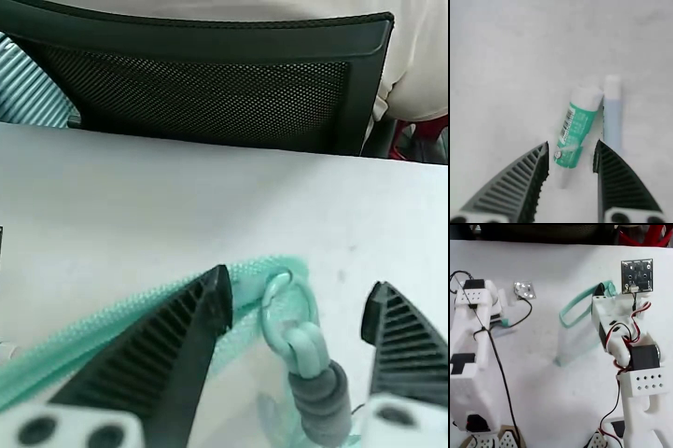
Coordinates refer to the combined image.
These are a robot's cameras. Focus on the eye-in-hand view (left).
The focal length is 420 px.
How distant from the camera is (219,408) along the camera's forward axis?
0.261m

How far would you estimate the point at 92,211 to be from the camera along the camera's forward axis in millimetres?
319

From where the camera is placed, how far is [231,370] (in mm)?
270

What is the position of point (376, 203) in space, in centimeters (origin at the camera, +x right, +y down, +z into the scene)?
(11.2, -1.5, 30.8)

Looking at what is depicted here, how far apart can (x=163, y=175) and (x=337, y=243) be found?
140 mm

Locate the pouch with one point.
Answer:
(111, 327)

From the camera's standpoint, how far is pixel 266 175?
0.324 m

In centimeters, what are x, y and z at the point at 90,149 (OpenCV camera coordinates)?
(-10.7, -5.9, 34.2)

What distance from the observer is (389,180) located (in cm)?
31.5

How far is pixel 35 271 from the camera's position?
0.302 metres

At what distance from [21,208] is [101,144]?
7.7cm

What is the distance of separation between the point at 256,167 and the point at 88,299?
0.155 metres

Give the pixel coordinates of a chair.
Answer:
(205,92)

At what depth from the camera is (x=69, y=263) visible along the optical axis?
0.994ft

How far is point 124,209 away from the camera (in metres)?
0.319

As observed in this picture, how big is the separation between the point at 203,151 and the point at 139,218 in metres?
0.074
